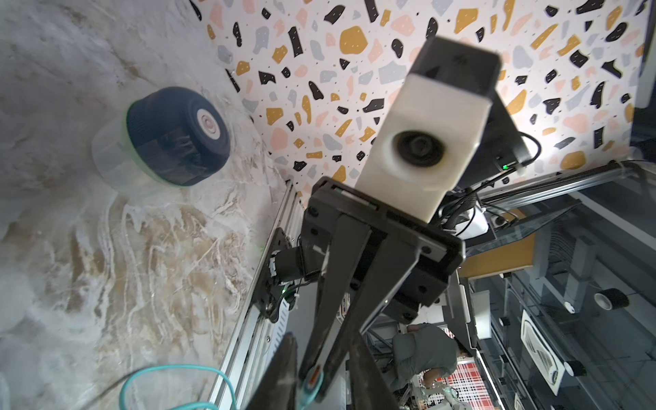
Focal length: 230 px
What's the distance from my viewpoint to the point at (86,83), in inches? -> About 9.7 in
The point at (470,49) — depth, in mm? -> About 85 mm
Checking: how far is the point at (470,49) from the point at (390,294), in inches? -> About 4.0 in
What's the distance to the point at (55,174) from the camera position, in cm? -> About 20.1 cm
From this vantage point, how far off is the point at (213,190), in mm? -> About 383 mm
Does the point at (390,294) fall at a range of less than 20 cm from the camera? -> Yes
